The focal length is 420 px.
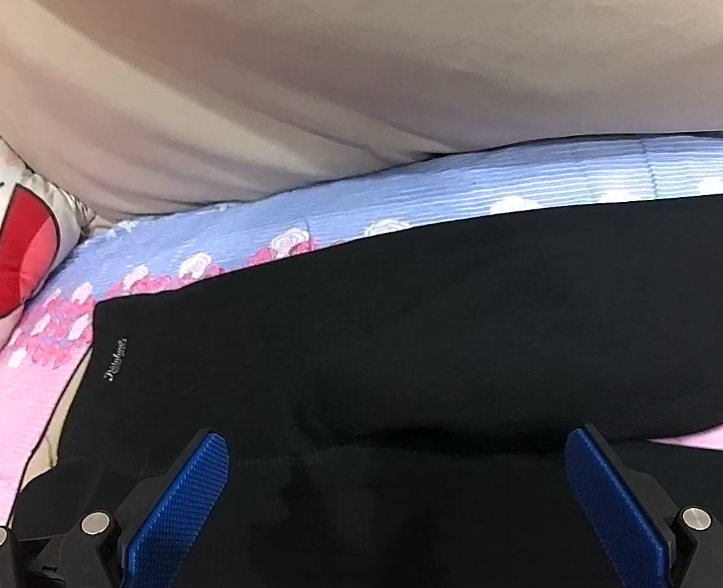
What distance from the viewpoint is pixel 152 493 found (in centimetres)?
7.9

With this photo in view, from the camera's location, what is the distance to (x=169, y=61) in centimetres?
29.0

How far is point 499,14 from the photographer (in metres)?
0.21

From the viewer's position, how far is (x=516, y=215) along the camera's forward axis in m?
0.28

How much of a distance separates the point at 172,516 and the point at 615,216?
29.9 centimetres

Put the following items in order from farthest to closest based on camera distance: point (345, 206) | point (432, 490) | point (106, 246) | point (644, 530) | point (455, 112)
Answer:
point (106, 246)
point (345, 206)
point (455, 112)
point (432, 490)
point (644, 530)

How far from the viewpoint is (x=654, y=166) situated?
0.29 metres

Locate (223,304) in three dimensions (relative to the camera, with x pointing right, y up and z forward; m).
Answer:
(-0.100, -0.007, 0.290)

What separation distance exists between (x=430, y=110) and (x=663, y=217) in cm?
19.8

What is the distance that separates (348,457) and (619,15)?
1.011 feet

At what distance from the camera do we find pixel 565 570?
0.12m

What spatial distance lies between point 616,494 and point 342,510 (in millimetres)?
116

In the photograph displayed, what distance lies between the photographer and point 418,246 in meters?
0.28

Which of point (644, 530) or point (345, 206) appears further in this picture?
point (345, 206)

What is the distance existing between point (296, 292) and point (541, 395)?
6.65 inches

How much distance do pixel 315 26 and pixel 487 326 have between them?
22.6cm

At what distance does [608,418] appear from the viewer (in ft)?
0.49

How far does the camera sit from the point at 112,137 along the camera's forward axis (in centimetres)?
37.3

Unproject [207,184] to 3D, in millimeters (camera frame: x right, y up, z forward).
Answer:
(-170, 120, 428)

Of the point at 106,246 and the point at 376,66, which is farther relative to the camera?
the point at 106,246

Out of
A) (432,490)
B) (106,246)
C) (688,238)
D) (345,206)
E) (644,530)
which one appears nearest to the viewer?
(644,530)

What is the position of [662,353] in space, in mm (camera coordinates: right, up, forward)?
(149, -28, 168)

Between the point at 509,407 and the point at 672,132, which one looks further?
the point at 672,132
